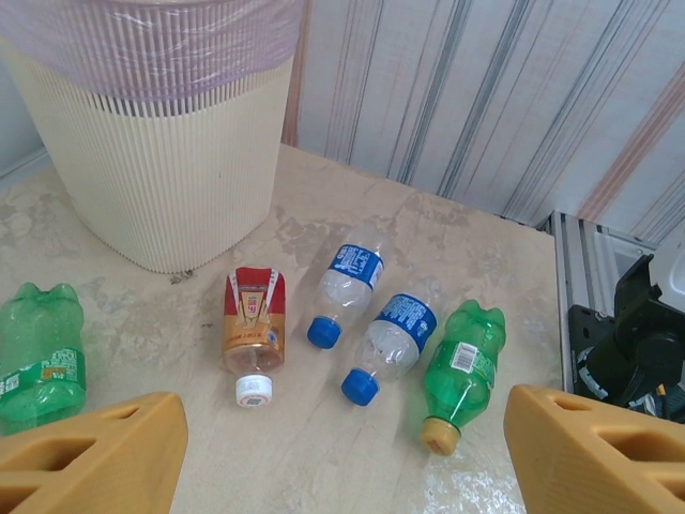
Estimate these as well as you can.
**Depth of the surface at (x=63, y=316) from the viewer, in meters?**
Roughly 0.35 meters from the viewpoint.

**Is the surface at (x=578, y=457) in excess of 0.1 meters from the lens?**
No

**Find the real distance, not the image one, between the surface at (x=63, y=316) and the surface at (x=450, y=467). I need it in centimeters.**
Just about 36 centimeters.

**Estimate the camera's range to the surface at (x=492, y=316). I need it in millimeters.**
I'd say 428 millimeters.

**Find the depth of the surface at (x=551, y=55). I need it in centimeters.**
Its depth is about 55 centimeters.

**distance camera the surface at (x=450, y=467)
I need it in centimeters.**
Roughly 37 centimeters.

